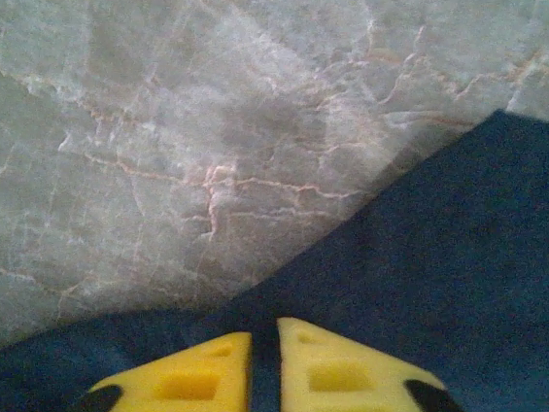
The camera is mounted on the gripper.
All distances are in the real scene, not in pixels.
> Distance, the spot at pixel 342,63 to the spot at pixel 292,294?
6.5 centimeters
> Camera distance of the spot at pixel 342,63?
10.2 centimeters
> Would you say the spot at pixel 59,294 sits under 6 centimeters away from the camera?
no
